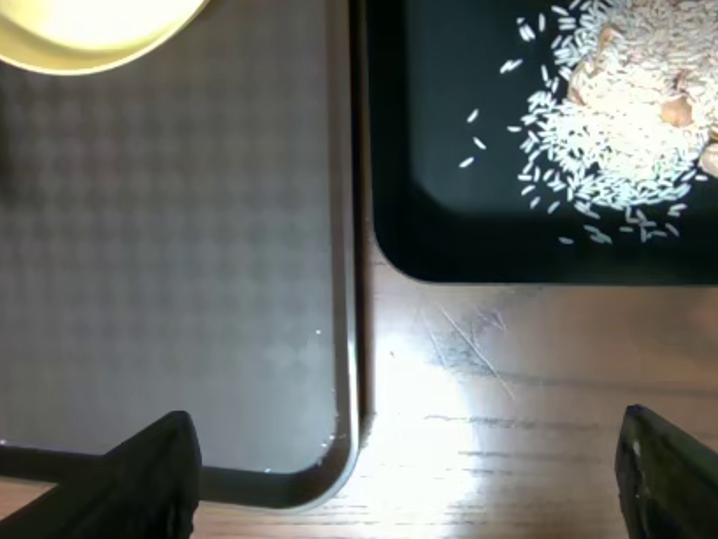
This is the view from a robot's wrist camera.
[request] To aim at the pale-yellow plate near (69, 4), where should the TCP go, across and up or down? Roughly is fine.
[reply] Move 161 millimetres to the left and 66 millimetres up.
